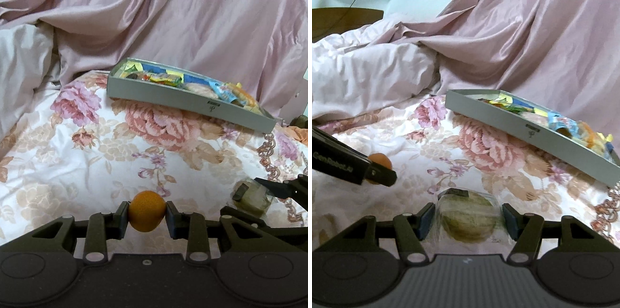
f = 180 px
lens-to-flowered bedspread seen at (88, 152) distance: 25.8 cm
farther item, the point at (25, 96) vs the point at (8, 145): the point at (25, 96)
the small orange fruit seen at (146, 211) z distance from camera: 12.9 cm
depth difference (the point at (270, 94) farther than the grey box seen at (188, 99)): 34.2 cm
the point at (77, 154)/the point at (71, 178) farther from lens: the point at (77, 154)
